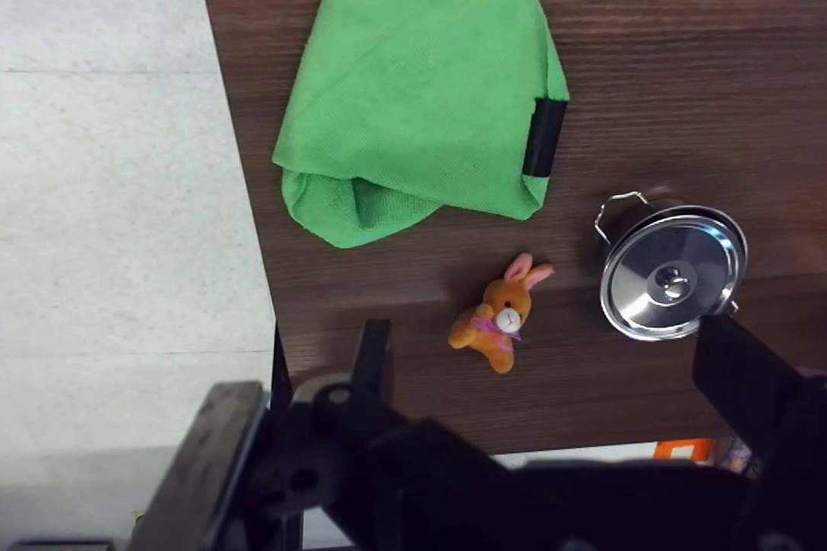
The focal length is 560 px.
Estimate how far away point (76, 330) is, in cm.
122.6
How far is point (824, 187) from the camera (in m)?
0.398
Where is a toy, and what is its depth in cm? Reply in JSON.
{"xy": [487, 326], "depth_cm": 39.1}
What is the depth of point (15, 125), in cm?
101.2
